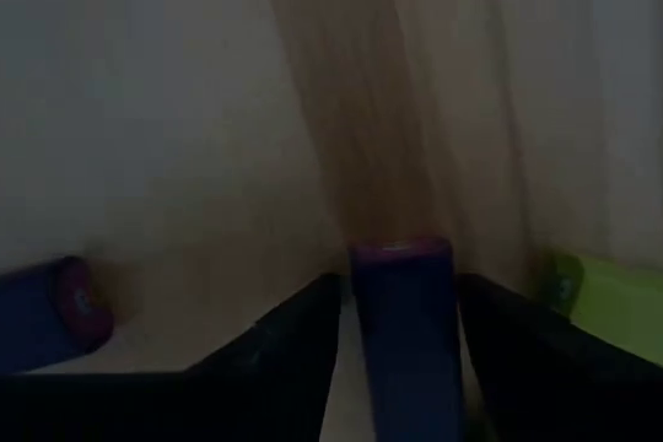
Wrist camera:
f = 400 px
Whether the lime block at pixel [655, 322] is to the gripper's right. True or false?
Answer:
True
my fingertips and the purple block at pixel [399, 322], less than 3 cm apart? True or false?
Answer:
True
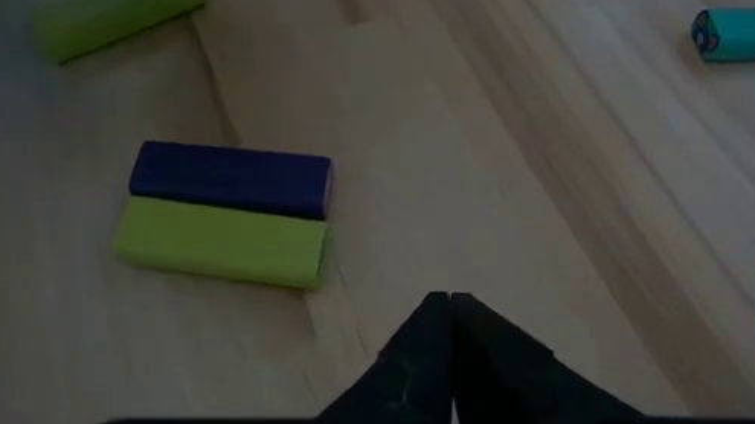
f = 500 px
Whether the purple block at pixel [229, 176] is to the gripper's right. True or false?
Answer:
False
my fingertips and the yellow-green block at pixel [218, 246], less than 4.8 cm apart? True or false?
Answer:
False
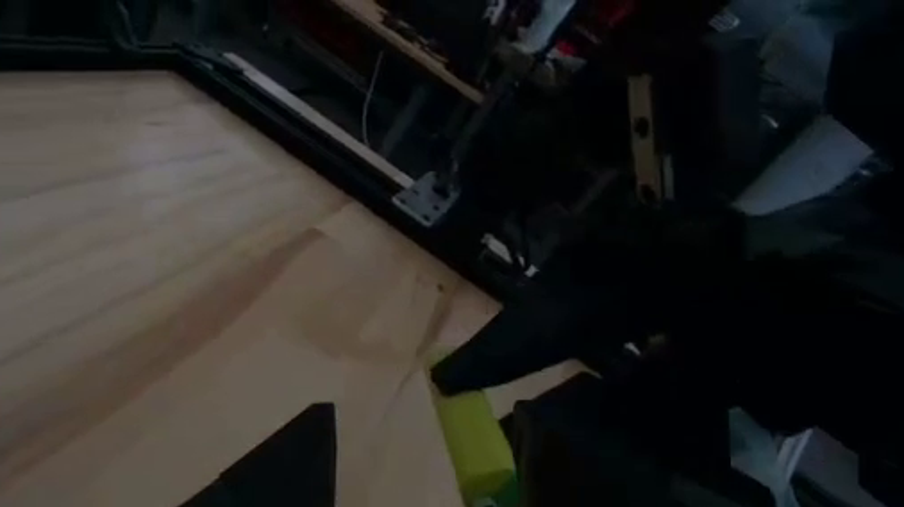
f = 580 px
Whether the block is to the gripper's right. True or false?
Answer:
True
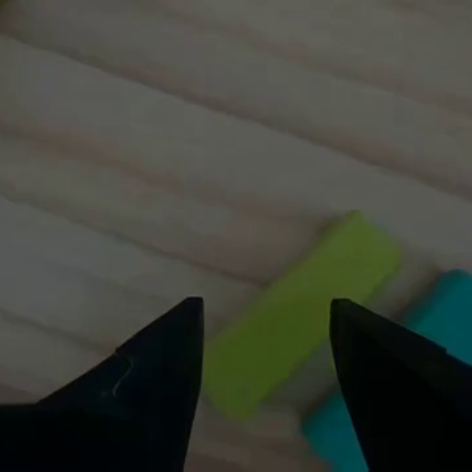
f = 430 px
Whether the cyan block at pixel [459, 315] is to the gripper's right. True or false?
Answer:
True
